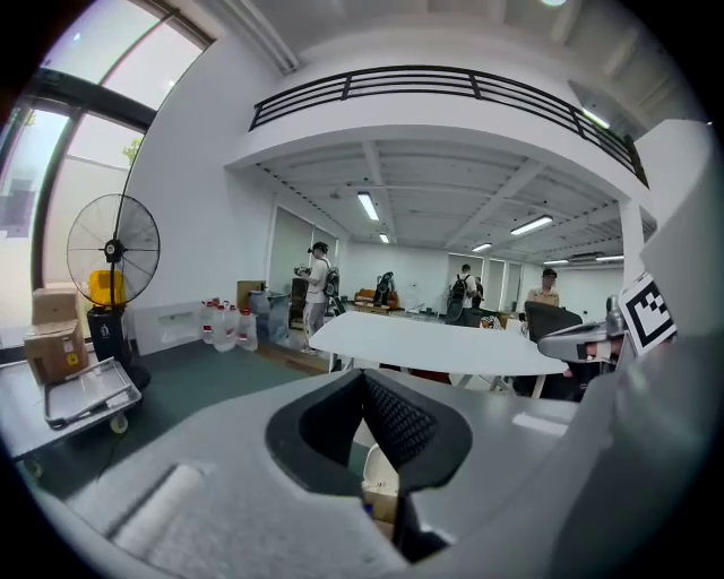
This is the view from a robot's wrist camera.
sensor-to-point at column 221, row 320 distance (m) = 1.62
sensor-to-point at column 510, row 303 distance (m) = 4.86
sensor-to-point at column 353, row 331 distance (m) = 0.79
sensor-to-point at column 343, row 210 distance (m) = 4.38
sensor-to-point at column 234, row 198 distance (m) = 2.11
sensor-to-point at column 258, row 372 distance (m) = 1.45
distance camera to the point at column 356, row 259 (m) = 6.40
